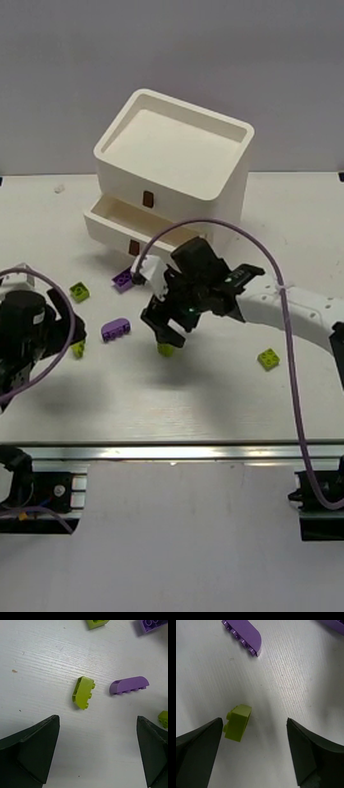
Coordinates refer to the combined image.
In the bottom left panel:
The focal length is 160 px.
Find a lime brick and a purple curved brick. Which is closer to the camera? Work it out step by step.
Lime brick: at (83, 692), depth ~ 23.6 cm
Purple curved brick: at (129, 685), depth ~ 26.1 cm
Comparison: 23.6 < 26.1
Answer: lime brick
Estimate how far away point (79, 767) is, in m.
0.270
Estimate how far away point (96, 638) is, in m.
0.271
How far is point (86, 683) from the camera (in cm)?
23.6
